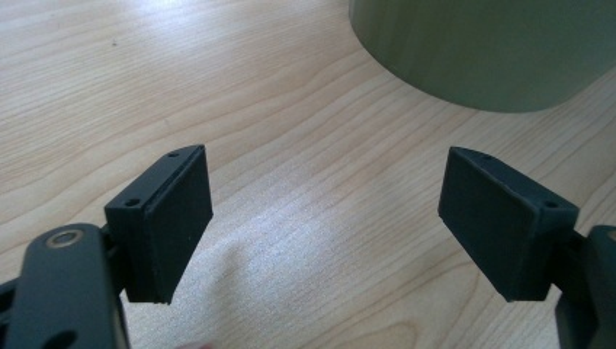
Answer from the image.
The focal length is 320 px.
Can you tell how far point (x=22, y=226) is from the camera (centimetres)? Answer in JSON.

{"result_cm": 12.6}

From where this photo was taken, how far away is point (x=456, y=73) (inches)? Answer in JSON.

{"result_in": 6.3}

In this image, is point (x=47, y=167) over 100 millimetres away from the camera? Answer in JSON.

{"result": true}

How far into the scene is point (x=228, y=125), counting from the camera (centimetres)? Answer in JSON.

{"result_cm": 15.9}

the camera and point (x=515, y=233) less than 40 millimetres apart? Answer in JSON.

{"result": false}

